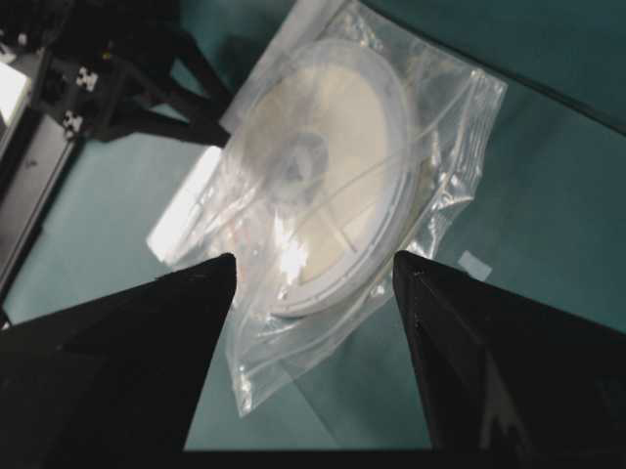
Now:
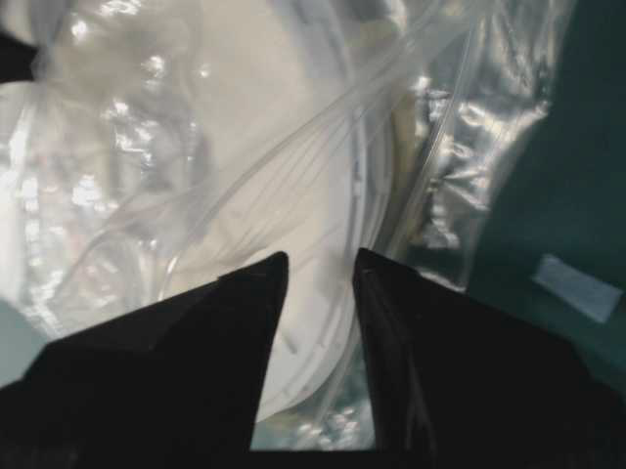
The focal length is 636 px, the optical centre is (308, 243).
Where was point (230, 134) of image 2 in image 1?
[333, 167]
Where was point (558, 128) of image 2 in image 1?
[480, 183]
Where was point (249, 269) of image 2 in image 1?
moved
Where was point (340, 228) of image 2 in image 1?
[376, 217]
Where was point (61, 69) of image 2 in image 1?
[249, 122]
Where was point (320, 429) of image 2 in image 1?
[336, 328]
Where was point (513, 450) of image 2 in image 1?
on the gripper
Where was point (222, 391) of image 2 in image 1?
moved
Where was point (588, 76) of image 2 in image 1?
[496, 163]
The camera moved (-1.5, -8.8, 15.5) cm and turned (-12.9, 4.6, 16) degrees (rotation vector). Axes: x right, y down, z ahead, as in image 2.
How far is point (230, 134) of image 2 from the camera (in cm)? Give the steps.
Match in image 1: (333, 167)
Lens distortion: small
Without the rotation = (333, 167) rotated by (12.9, -4.6, -16) degrees = (238, 20)
Parallax in y = 20 - 134 = -114 px
Pixels from centre = 20 - 243 = -223 px
Depth = (focal length * move down - pixels from centre * move ahead) / parallax = (636 * (-8.8) - (-223) * 15.5) / (-114) = (-5596.8 - (-3456.5)) / (-114) = -2140.3 / (-114) = 18.8 cm
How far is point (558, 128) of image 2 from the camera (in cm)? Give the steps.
Match in image 1: (480, 183)
Lens distortion: small
Without the rotation = (480, 183) rotated by (12.9, -4.6, -16) degrees = (390, -4)
Parallax in x = 390 - 558 = -168 px
Pixels from centre = 390 - 308 = 82 px
Depth = (focal length * move right - pixels from centre * move ahead) / parallax = (636 * (-1.5) - 82 * 15.5) / (-168) = (-954 - 1271) / (-168) = -2225 / (-168) = 13.2 cm
